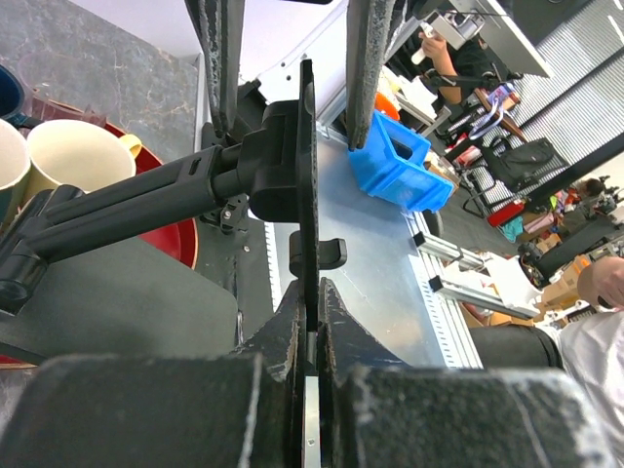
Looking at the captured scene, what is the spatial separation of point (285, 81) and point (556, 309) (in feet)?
9.489

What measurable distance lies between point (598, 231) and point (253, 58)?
0.881 meters

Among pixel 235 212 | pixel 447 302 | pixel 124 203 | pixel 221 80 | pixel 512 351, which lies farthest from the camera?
pixel 512 351

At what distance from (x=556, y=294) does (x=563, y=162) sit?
1583 millimetres

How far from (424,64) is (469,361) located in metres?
1.129

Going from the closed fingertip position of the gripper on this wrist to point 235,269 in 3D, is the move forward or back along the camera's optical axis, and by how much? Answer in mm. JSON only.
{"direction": "forward", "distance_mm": 339}

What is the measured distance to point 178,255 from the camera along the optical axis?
44.2cm

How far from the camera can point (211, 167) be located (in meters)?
0.126

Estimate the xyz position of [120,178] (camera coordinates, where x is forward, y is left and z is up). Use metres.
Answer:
(0.329, 0.171, 0.049)

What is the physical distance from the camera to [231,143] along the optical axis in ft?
1.639

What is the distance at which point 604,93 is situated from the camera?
3703mm

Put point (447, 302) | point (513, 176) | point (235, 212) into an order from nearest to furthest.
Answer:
point (235, 212)
point (447, 302)
point (513, 176)

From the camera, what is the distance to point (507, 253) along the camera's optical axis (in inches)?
149.45

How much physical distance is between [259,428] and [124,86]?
624 mm

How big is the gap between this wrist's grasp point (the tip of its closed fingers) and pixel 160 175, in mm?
68

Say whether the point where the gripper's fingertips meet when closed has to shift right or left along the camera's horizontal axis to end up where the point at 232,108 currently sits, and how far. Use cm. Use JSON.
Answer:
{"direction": "left", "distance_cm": 2.5}

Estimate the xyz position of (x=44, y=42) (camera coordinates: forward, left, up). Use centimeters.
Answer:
(50.0, 36.1, 25.5)

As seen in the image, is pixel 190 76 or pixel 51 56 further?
pixel 190 76

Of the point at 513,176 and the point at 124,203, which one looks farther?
the point at 513,176

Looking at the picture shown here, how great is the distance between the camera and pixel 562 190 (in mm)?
3886

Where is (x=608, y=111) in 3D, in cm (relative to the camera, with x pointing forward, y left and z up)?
(367.9, -283.6, 120.6)

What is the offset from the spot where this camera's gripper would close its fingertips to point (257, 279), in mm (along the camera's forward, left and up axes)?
(351, 76, -39)

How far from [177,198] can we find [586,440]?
4.75 inches

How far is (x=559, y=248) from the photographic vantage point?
35.80 inches

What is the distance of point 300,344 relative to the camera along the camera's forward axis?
0.088 metres

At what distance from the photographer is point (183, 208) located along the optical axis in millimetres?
127

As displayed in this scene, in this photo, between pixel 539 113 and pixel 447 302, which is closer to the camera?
pixel 447 302
